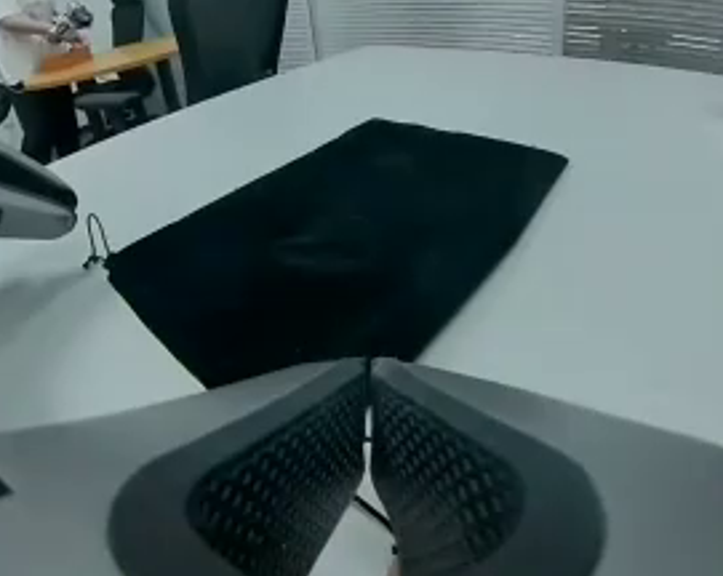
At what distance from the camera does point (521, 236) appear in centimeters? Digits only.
28.3
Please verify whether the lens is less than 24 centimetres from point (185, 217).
No
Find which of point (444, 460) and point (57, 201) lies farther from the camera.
point (57, 201)
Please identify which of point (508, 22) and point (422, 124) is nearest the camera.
point (422, 124)
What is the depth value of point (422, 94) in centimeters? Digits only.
55.4
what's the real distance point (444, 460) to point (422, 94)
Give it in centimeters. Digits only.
57.3
